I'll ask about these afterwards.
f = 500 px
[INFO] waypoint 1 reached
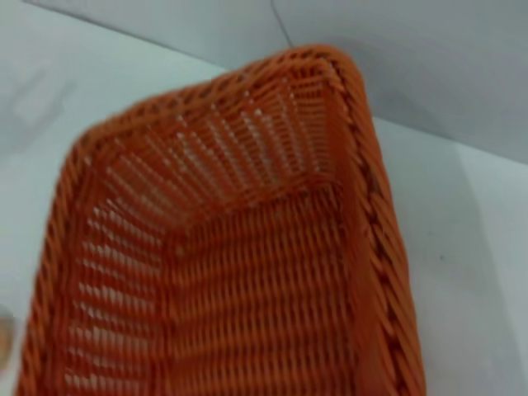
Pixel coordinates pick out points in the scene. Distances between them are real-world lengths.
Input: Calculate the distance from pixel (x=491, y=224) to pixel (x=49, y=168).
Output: 38.7 cm.
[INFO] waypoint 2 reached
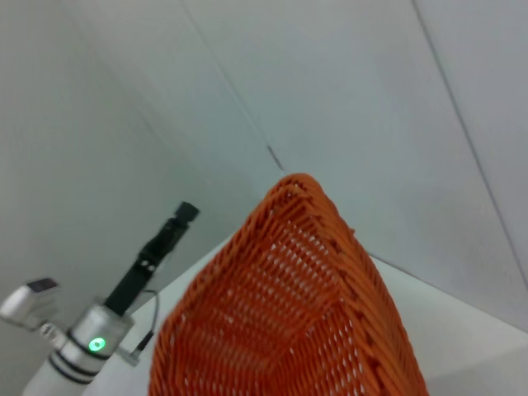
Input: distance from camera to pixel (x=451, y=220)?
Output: 44.8 cm.
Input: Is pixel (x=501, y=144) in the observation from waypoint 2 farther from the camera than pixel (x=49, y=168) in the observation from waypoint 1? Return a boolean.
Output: False
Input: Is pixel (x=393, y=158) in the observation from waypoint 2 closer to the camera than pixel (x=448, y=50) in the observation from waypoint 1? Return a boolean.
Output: False
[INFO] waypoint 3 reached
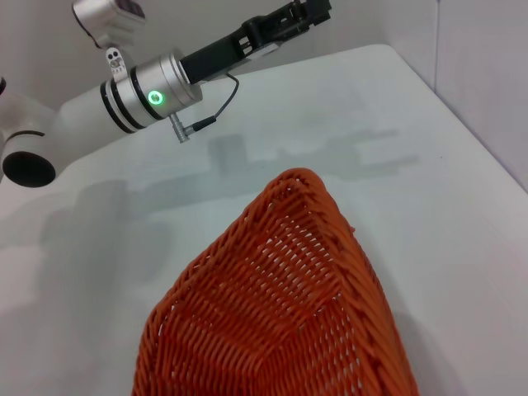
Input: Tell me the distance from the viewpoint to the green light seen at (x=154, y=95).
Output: 55.4 cm.
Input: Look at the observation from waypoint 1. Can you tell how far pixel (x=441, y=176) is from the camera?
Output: 33.4 cm.
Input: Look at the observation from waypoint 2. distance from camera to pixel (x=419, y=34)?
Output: 32.8 cm.
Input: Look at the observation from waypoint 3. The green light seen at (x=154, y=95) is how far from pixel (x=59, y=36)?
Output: 42.8 cm.
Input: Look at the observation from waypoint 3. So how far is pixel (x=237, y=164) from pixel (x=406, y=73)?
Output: 32.2 cm.
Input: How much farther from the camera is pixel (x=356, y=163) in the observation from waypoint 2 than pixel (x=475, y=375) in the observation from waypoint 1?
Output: 25.1 cm.
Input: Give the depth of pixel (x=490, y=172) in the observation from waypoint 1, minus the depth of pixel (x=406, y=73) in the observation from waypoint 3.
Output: -48.8 cm.
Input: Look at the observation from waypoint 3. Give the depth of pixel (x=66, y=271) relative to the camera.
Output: 61.2 cm.
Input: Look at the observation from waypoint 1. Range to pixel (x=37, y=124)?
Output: 51.7 cm.
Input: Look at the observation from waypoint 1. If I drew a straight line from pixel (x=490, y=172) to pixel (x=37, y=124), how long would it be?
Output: 43.1 cm.
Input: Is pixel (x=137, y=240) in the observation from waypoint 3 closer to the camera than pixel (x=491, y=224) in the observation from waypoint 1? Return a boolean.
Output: False
